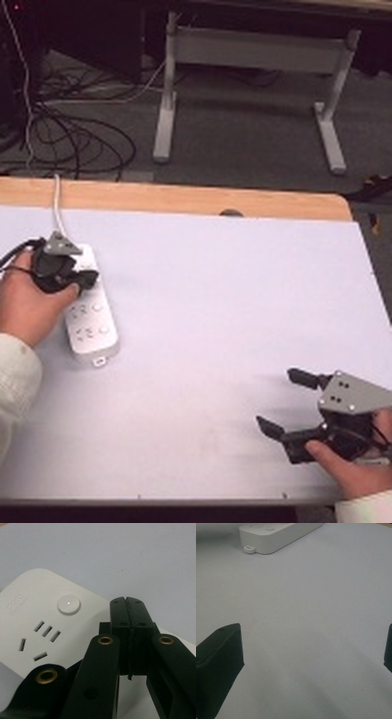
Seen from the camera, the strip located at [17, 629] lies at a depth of 112 millimetres.
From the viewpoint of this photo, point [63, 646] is 106 millimetres away.
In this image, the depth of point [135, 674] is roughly 86 millimetres.
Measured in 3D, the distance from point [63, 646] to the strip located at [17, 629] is 31 millimetres.
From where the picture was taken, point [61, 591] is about 124 millimetres away.
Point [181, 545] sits 187 millimetres from the camera.
